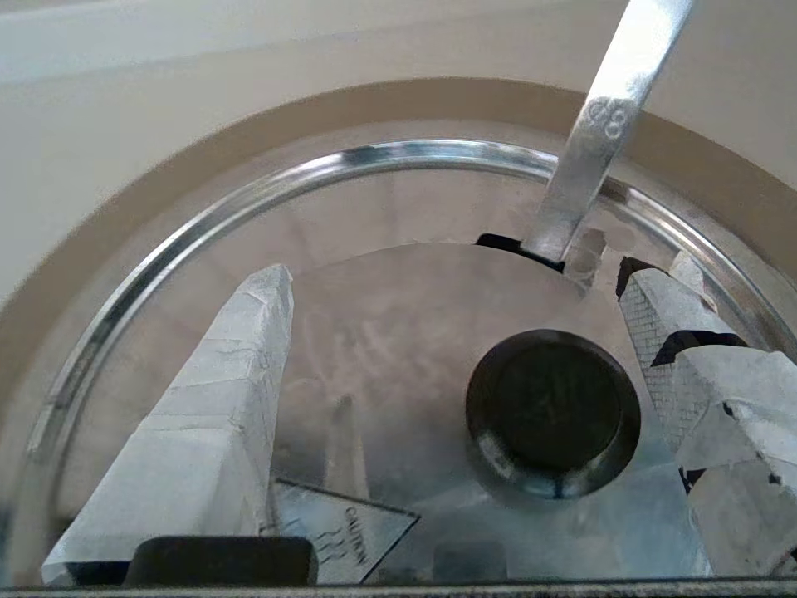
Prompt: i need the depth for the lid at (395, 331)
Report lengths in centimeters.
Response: approx. 17.8 cm

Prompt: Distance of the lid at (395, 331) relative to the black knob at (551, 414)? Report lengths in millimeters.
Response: approx. 58 mm

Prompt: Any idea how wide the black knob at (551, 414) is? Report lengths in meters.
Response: approx. 0.048 m

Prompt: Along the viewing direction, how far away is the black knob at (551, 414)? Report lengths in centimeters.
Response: approx. 14.8 cm

